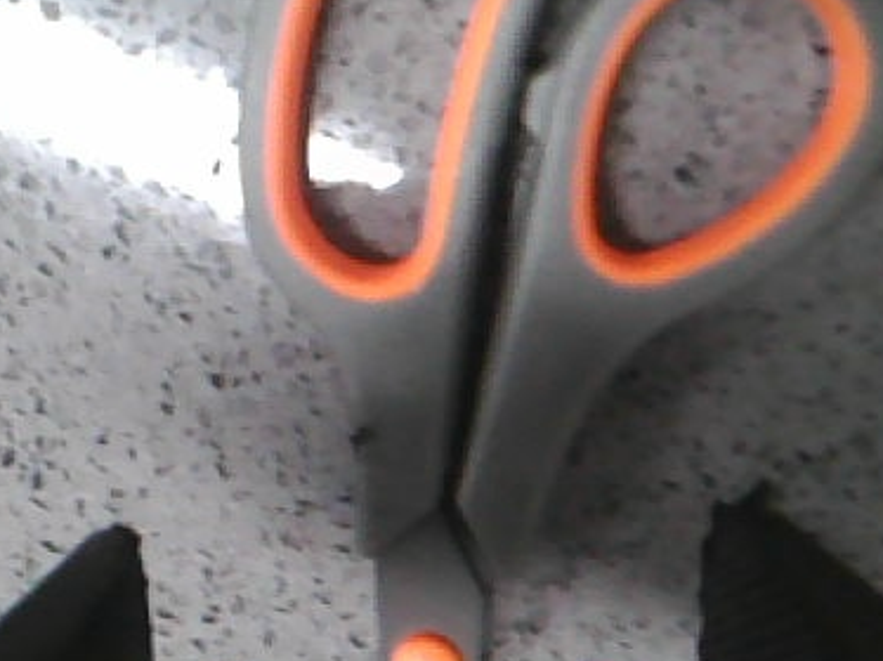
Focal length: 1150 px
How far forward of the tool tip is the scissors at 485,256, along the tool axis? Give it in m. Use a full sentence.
The along-axis distance from the fingertips to the scissors at 485,256 works out to 0.044 meters.
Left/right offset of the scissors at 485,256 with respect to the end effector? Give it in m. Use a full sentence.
In the left-right direction, the scissors at 485,256 is displaced from the claw by 0.007 meters right.
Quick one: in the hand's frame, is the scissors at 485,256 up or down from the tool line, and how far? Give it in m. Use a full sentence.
Aligning the fingers with the scissors at 485,256, as seen in the wrist camera, takes a vertical move of 0.022 meters up.
